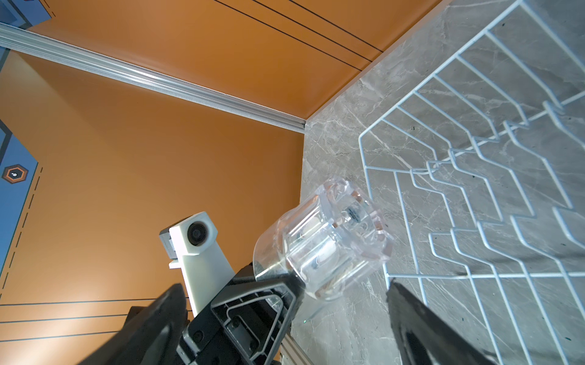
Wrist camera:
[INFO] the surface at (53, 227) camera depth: 53.5 cm
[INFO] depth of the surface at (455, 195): 30.0 cm
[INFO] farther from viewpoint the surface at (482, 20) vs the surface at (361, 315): The surface at (361, 315)
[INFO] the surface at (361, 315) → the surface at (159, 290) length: 56.0 cm
